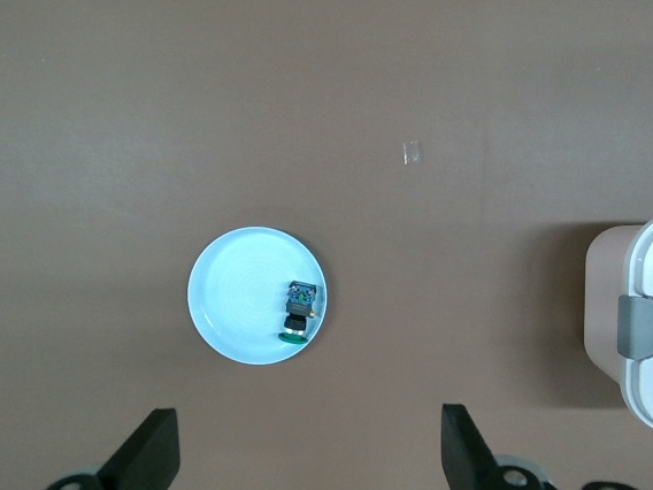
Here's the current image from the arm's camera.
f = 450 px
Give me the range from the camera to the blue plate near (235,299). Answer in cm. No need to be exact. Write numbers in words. sixty centimetres
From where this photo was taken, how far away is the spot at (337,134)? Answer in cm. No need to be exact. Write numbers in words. fifty-eight centimetres
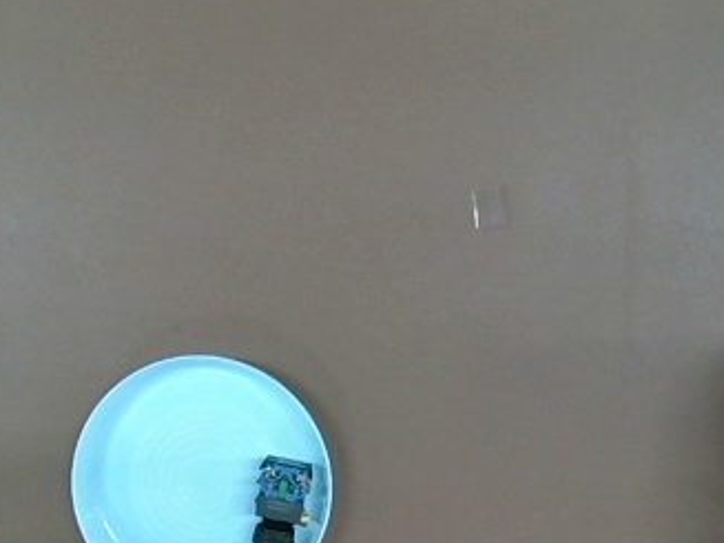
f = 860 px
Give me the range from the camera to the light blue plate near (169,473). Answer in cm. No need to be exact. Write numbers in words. fifty-nine centimetres
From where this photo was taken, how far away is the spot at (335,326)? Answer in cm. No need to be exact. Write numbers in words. sixty centimetres
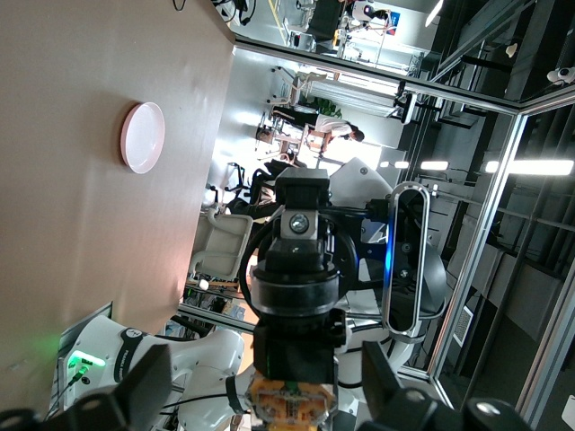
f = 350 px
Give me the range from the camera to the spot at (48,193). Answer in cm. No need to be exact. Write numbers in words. sixty-three centimetres
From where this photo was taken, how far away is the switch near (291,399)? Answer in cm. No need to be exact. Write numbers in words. twenty-five centimetres
